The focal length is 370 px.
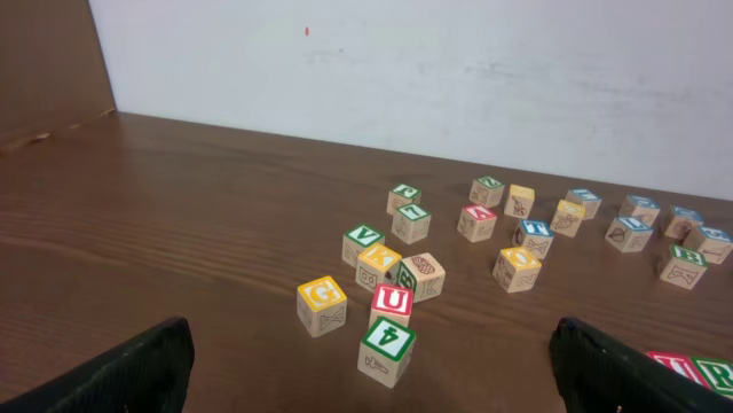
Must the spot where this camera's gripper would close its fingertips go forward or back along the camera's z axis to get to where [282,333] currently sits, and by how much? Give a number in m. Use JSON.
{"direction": "forward", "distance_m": 0.197}

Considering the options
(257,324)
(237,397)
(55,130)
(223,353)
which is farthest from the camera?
(55,130)

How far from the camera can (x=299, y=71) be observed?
58.3cm

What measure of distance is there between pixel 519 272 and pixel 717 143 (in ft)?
1.500

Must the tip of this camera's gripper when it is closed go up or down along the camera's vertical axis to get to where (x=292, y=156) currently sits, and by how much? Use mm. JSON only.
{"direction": "up", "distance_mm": 110}

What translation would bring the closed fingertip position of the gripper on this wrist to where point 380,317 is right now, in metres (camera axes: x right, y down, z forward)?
(0.009, 0.048, 0.181)

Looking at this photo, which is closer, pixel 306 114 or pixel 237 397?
pixel 237 397

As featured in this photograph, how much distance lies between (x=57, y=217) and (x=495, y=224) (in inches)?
19.26

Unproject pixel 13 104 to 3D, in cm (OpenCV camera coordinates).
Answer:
(-48.4, -13.9, 50.2)

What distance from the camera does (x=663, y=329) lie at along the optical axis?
332 mm

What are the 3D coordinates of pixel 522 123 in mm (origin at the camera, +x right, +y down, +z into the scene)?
(237, -129, 572)

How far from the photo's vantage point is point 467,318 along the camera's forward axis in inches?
12.74

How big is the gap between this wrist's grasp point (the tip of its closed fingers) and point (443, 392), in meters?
0.200

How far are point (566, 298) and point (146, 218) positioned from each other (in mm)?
440

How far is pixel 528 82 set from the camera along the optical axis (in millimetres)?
542

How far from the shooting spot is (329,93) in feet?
1.947

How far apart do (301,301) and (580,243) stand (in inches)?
13.33

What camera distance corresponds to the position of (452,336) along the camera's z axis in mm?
305

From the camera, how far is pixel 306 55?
0.569 meters

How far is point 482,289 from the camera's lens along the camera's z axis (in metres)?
0.355

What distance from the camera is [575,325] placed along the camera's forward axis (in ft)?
0.285

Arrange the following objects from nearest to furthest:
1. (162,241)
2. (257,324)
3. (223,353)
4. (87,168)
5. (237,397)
1. (237,397)
2. (223,353)
3. (257,324)
4. (162,241)
5. (87,168)

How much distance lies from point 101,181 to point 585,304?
0.562m

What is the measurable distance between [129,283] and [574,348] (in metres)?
0.347

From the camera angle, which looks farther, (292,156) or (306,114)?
(306,114)

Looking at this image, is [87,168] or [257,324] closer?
[257,324]

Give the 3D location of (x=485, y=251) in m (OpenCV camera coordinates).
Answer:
(0.127, 0.049, 0.408)
